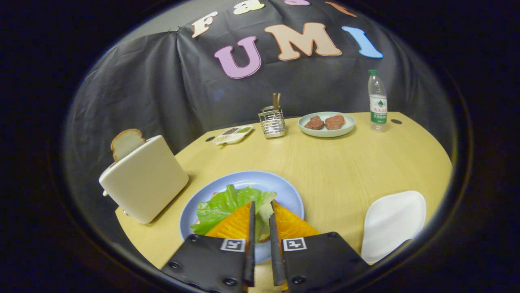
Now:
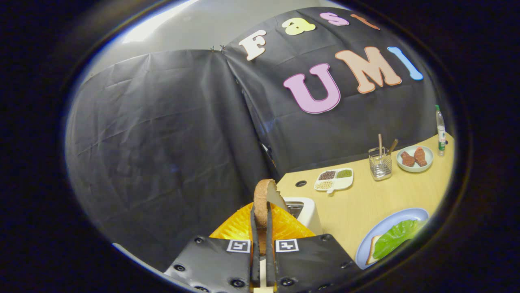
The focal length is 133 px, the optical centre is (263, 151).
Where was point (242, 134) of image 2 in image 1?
[172, 99]
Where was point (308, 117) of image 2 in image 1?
[232, 82]
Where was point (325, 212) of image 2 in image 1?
[205, 161]
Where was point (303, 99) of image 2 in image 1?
[228, 66]
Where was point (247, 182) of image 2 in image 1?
[172, 139]
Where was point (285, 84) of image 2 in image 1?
[215, 54]
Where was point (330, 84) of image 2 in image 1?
[252, 53]
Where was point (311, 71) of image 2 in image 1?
[239, 42]
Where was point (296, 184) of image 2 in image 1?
[207, 140]
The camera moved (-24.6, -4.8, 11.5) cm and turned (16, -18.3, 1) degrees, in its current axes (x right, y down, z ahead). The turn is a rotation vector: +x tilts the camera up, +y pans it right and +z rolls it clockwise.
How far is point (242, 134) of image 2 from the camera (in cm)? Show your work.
Same point in image 1: (172, 99)
Lens distortion: too large to triangulate
Estimated depth ≈ 85.4 cm
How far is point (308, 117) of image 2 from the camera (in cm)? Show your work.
Same point in image 1: (232, 82)
Lens distortion: too large to triangulate
Estimated depth ≈ 78.7 cm
